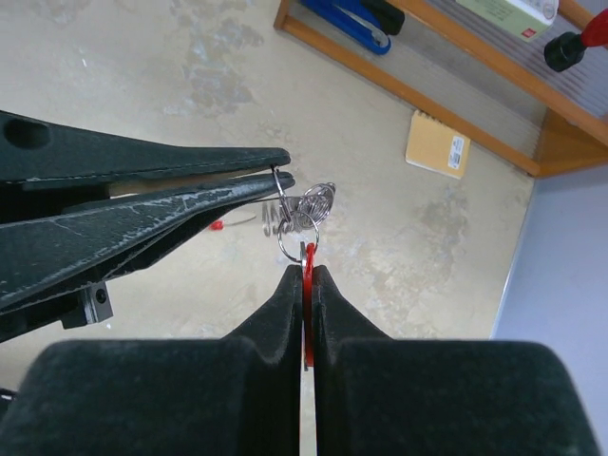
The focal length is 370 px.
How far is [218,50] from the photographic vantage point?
49.8cm

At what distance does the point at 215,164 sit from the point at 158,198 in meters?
0.022

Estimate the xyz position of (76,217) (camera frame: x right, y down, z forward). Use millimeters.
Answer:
(-62, -4, 98)

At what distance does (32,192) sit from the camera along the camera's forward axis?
0.308 ft

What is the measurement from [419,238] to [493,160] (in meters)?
0.196

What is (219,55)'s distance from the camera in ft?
1.633

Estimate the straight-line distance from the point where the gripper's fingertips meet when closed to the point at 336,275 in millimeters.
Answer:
381

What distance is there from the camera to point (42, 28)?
1.442ft

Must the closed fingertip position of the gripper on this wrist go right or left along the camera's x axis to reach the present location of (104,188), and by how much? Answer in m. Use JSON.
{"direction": "left", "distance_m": 0.058}

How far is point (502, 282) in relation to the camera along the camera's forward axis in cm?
60.7

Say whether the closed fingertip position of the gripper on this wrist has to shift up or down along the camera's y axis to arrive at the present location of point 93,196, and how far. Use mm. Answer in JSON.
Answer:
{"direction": "up", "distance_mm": 26}

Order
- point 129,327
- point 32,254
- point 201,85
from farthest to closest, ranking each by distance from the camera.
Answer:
point 201,85, point 129,327, point 32,254

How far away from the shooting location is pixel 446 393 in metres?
0.031

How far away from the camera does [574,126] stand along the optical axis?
1.912ft

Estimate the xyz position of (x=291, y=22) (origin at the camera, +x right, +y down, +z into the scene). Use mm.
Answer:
(-26, -288, 506)

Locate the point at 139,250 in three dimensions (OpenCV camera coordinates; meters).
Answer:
(-0.061, 0.006, 0.133)

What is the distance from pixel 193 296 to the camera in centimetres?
47.0

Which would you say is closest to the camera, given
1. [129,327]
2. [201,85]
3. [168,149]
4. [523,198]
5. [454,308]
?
[168,149]

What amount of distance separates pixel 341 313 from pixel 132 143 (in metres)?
0.078

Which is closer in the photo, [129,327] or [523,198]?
[129,327]

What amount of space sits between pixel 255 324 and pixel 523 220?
0.659m

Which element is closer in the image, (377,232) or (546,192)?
(377,232)

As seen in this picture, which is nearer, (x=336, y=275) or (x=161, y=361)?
(x=161, y=361)

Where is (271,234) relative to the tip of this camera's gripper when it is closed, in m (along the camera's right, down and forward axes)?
(-0.052, -0.014, 0.354)

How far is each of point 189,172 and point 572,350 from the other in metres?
0.593

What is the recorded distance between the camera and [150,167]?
11.2cm

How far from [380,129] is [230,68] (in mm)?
231
